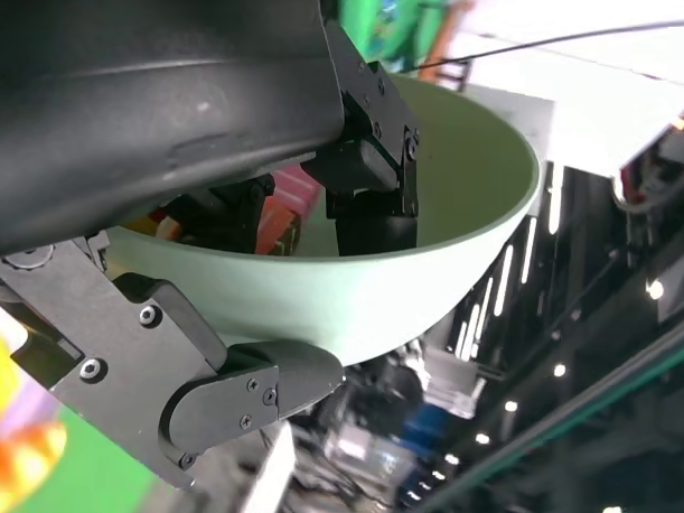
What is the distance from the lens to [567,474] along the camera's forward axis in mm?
4414

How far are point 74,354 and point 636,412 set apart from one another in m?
4.770

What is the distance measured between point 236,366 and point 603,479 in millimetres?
4955

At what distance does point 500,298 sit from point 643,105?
12.876ft

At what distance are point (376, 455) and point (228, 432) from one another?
6.014 m

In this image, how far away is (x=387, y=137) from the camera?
12.0 cm

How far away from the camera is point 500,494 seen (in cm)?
542.9

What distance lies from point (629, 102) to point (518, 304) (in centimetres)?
400.9

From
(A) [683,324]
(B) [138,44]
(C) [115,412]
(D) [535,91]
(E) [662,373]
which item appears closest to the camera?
(B) [138,44]

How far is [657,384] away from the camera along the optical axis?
3.636 meters

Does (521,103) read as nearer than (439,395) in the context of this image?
Yes

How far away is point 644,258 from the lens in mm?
4208

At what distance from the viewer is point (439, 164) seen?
234 millimetres

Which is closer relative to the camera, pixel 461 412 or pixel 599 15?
pixel 599 15

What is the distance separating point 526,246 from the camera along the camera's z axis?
5.283 meters

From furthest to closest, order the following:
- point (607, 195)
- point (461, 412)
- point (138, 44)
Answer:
1. point (607, 195)
2. point (461, 412)
3. point (138, 44)

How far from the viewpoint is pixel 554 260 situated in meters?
5.339

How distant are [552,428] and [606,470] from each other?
79.9 centimetres

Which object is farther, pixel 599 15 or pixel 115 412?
pixel 599 15

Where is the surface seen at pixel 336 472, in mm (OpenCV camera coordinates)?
(-67, 2576, 5196)

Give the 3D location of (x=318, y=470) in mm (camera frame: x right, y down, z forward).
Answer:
(-268, 2447, 4966)

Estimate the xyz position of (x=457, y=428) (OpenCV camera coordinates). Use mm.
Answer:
(1567, 2336, 5879)

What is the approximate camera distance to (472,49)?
183.3 centimetres
